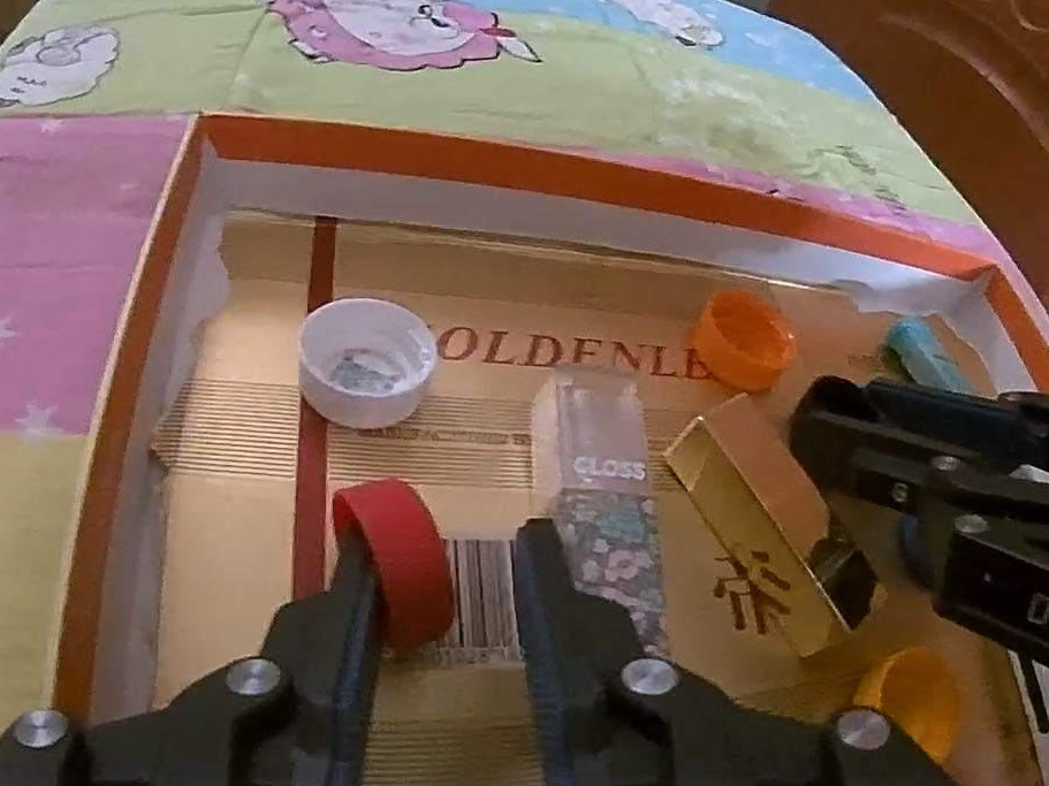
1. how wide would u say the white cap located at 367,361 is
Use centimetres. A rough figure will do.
3 cm
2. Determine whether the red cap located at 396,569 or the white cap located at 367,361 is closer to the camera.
the red cap
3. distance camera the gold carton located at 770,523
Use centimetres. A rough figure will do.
14 cm
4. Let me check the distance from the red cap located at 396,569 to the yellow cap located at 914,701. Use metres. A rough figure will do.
0.13 m
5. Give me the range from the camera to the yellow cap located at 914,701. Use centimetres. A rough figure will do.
13 cm
